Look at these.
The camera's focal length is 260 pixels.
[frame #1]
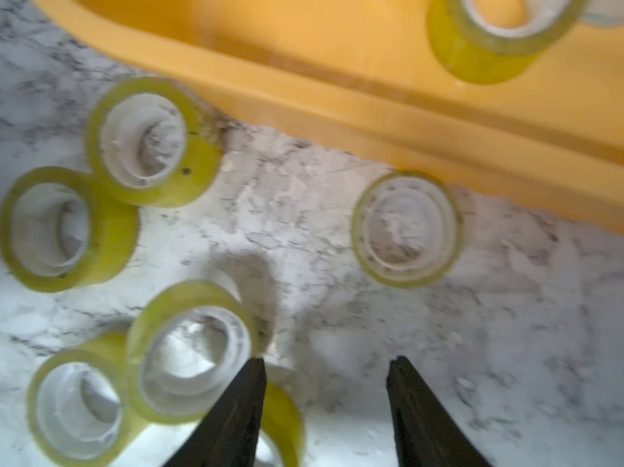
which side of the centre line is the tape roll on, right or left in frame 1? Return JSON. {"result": "left"}
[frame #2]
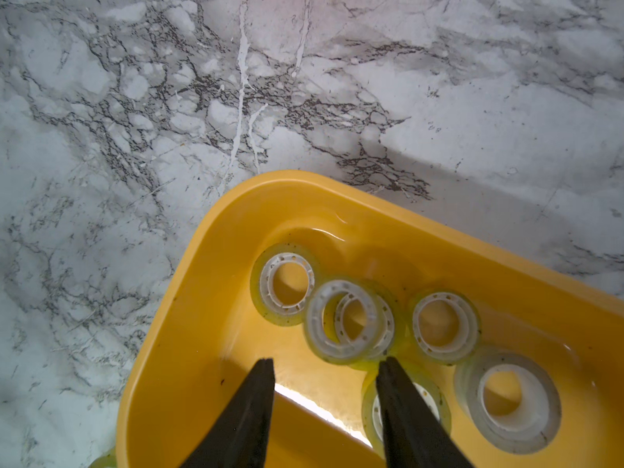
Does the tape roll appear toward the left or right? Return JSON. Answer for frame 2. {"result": "right"}
